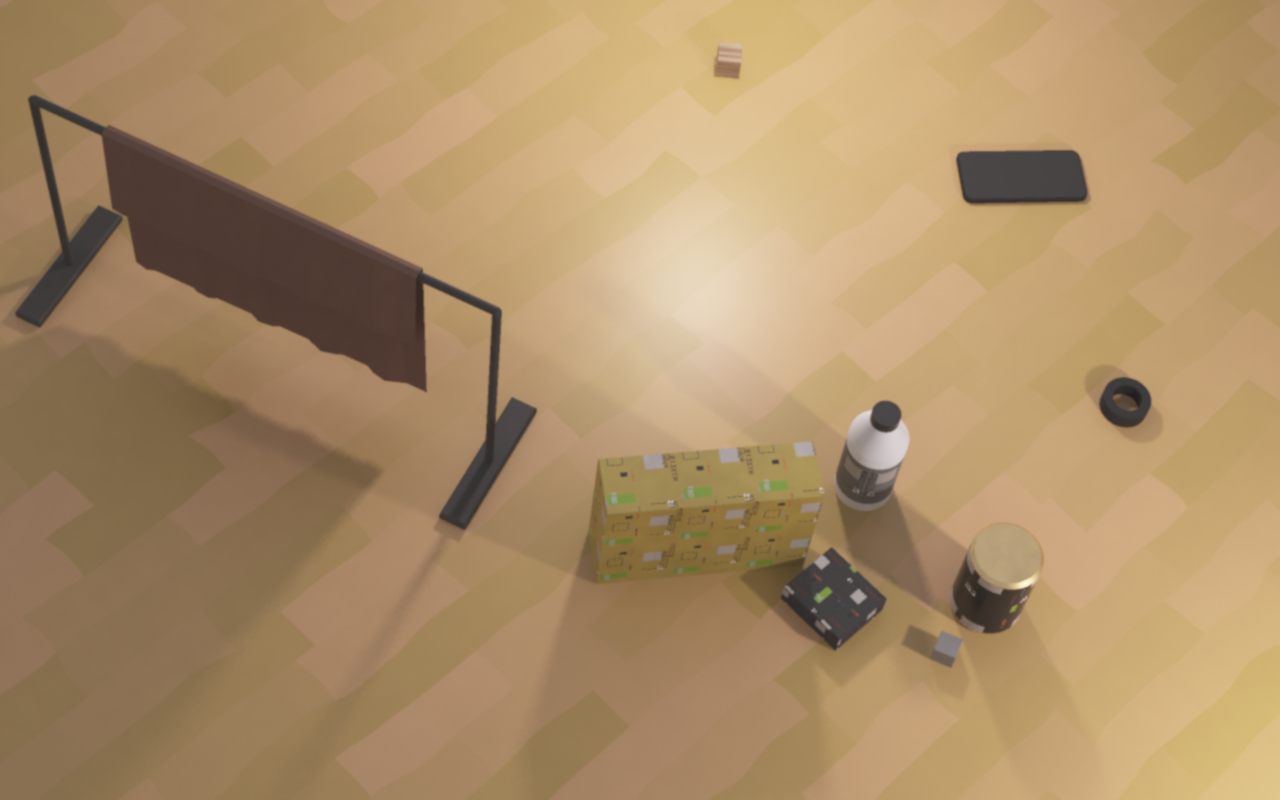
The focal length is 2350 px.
Find the depth of the bottle at (872, 457).
[A] 4.4 meters
[B] 1.3 meters
[C] 2.4 meters

C

Give the depth of the cube at (946, 649) relative to the camera.
[A] 2.3 meters
[B] 3.8 meters
[C] 6.3 meters

A

Can you tell how far the surface at (325, 380) is from the camera?
[A] 0.4 meters
[B] 1.3 meters
[C] 2.5 meters
[D] 0.7 meters

C

farther from camera: the surface at (623, 525) or the phone at (1021, 176)?
[A] the phone at (1021, 176)
[B] the surface at (623, 525)

A

Estimate the real-world distance between the surface at (623, 525) and the cube at (946, 649). A rough figure will do.

0.4 meters

Say how far the phone at (1021, 176) is from the block at (728, 59).
[A] 0.4 meters
[B] 0.3 meters

A

